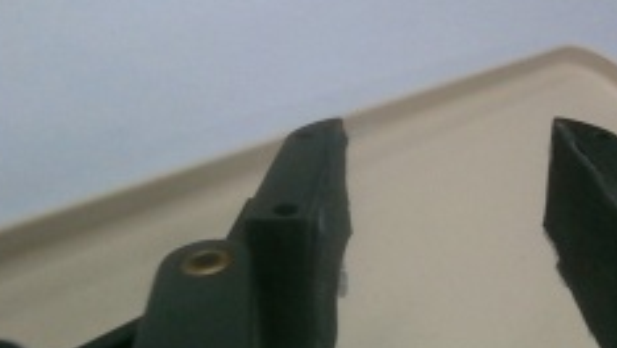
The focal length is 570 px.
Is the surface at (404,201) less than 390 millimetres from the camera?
yes
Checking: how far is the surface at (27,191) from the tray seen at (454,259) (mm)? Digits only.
135
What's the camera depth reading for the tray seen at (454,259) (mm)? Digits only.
200
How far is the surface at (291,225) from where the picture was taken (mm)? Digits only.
73
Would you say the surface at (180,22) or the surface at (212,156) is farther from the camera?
surface at (180,22)
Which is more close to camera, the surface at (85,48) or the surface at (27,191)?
surface at (27,191)
